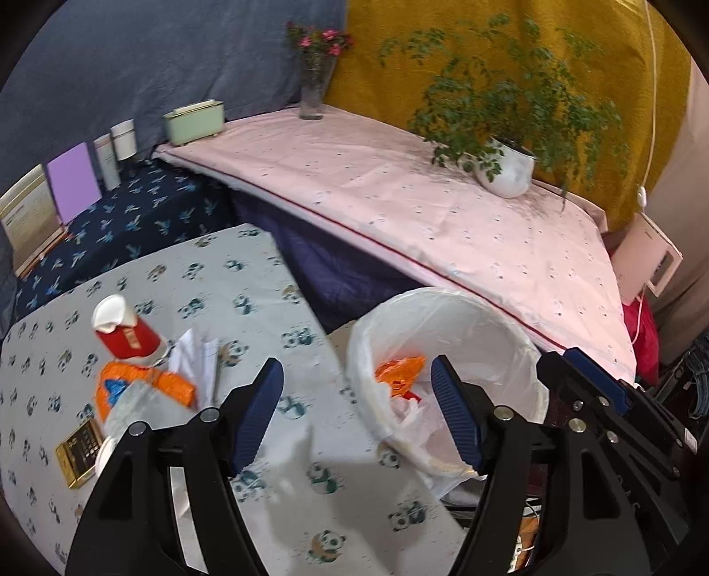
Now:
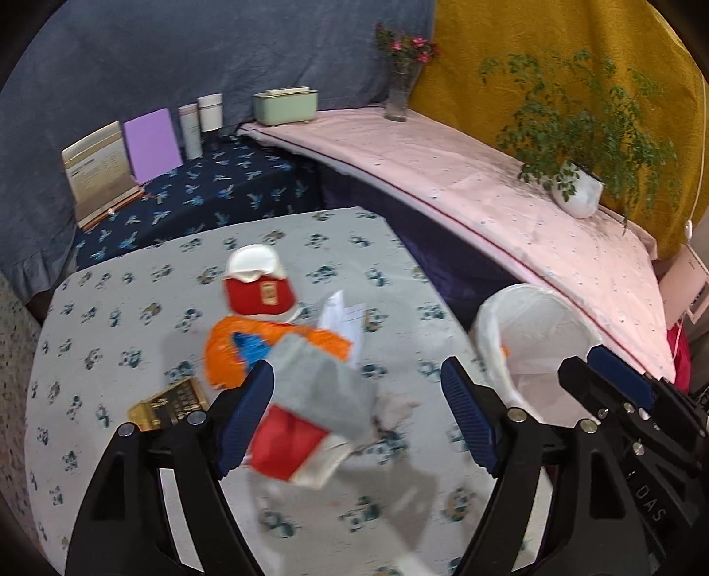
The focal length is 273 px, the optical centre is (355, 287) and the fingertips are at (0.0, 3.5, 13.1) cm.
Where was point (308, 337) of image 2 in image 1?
[156, 382]
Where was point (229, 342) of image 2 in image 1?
[104, 388]
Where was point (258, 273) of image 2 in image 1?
[113, 324]
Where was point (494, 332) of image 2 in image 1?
[365, 356]
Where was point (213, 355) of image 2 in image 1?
[99, 399]
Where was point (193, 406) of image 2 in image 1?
[93, 444]
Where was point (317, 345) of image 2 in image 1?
[160, 390]
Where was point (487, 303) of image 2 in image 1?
[360, 322]
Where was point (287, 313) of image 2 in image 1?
[154, 354]
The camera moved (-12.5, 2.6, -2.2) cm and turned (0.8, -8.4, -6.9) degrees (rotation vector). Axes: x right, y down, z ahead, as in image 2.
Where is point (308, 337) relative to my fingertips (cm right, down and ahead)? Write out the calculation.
Match in image 1: (156, 382)
Lens distortion: too large to triangulate
Depth ≈ 24.5 cm
Right of the camera = (x - centre x) · depth / focal length = (308 - 355) · 24.5 / 273 = -4.2 cm
Down from the camera = (y - centre y) · depth / focal length = (337 - 287) · 24.5 / 273 = 4.5 cm
From the fingertips = (right, down, depth) - fingertips = (-4.2, 4.5, 24.5) - (0.0, 3.5, 13.1) = (-4.2, 1.0, 11.4) cm
Between the fingers? no
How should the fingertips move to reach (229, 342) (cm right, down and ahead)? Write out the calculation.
Match in image 1: (104, 388)
Lens distortion: too large to triangulate
Depth ≈ 24.6 cm
Right of the camera ≈ -12.5 cm
Down from the camera ≈ 5.4 cm
From the fingertips = (right, down, depth) - fingertips = (-12.5, 5.4, 24.6) - (0.0, 3.5, 13.1) = (-12.5, 1.9, 11.5) cm
Between the fingers? no
